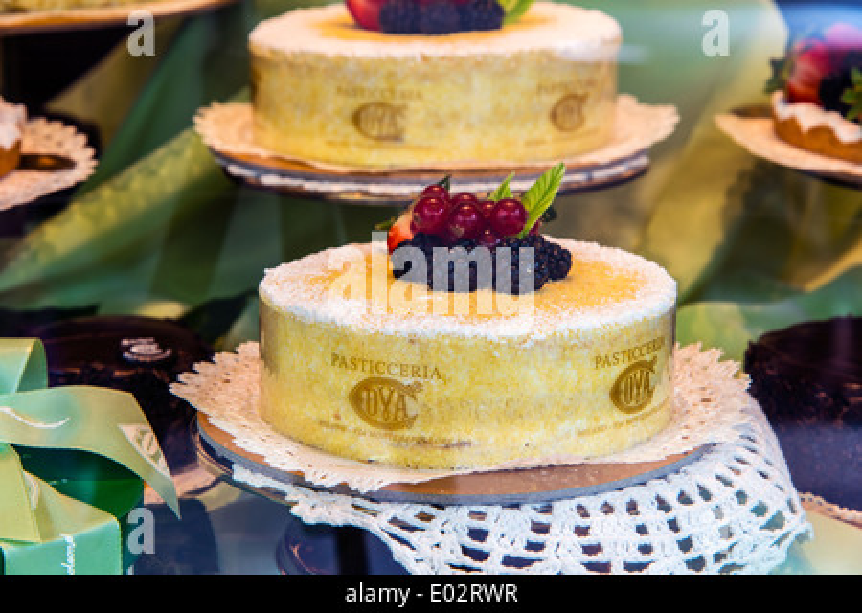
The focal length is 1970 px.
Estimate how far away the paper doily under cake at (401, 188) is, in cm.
105.3
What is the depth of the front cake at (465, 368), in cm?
88.9
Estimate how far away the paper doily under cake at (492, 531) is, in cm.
85.7
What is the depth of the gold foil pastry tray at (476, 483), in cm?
86.3
